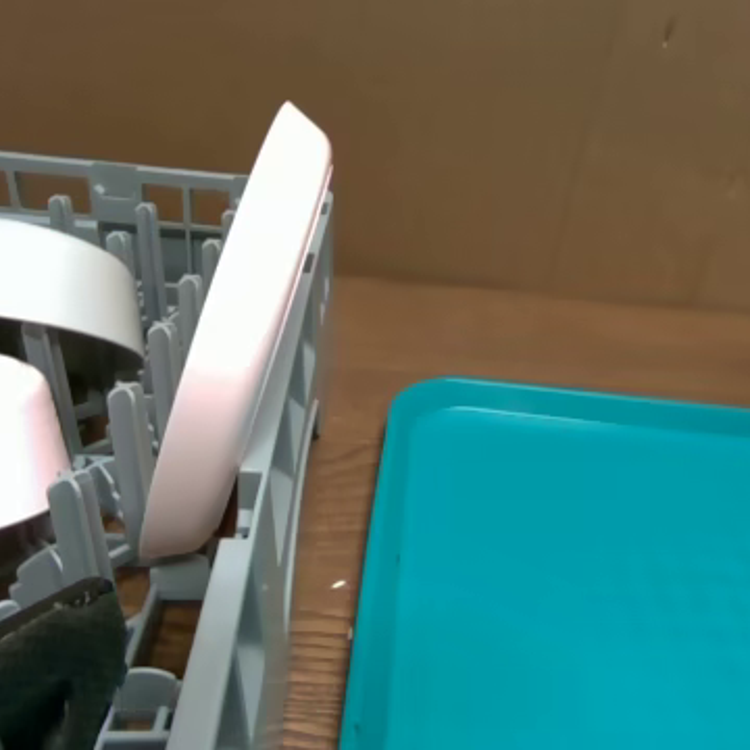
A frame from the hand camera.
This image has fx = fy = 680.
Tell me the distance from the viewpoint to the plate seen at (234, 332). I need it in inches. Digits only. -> 7.6
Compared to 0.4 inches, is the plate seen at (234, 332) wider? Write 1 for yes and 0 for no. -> 1
